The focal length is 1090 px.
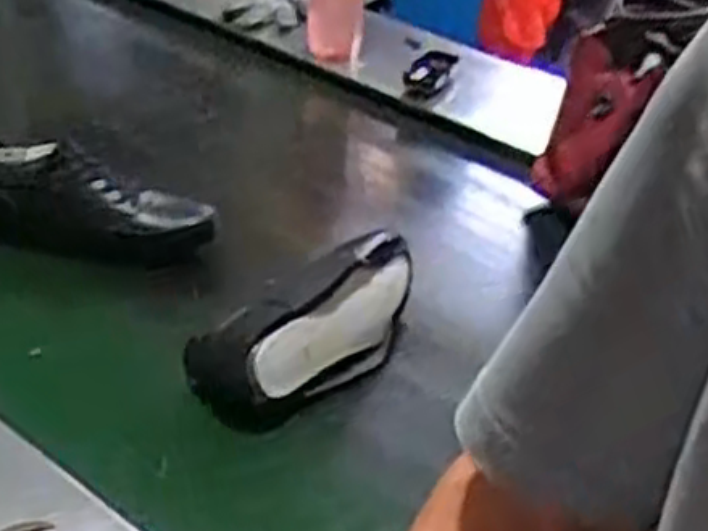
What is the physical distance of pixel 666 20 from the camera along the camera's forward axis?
1.324 m

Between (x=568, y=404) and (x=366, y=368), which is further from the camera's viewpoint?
(x=366, y=368)

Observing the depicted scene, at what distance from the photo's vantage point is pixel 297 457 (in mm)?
969

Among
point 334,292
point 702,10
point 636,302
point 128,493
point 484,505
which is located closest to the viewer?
point 636,302

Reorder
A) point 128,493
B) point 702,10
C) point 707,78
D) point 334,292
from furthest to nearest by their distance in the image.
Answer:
point 702,10 → point 334,292 → point 128,493 → point 707,78

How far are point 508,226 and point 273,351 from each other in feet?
1.597

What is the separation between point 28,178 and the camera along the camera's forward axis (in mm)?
1152

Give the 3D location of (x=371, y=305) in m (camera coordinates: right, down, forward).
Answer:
(0.017, 0.039, 1.054)

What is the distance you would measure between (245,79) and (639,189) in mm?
1171

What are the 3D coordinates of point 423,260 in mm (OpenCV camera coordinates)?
(82, -5, 1305)

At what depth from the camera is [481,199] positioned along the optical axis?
1.355 meters

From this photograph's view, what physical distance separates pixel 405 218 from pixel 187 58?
0.377m

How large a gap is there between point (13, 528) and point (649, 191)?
2.060ft

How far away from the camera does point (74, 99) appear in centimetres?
149.2

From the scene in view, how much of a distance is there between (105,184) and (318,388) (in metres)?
0.357

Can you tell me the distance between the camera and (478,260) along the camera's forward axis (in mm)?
1327

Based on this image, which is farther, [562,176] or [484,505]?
[562,176]

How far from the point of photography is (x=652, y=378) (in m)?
0.349

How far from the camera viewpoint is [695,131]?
310mm

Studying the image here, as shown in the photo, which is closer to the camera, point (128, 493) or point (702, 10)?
point (128, 493)

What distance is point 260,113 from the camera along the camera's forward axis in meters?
1.458

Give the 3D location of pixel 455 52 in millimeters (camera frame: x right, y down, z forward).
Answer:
(149, -312, 1638)

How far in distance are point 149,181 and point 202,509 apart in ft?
1.776
